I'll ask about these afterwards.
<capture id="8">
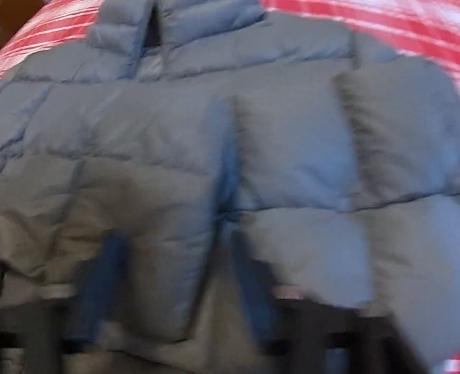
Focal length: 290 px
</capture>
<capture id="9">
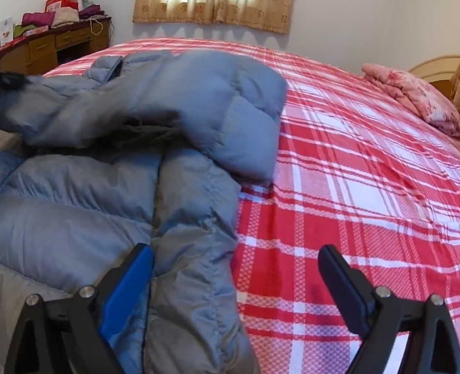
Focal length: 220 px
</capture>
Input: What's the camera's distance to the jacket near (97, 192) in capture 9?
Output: 11.0 centimetres
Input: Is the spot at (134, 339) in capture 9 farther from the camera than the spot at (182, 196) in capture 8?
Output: No
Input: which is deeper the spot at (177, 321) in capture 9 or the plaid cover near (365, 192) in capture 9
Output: The plaid cover near (365, 192) in capture 9
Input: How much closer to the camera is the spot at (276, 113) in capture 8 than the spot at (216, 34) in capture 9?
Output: 152.5 centimetres
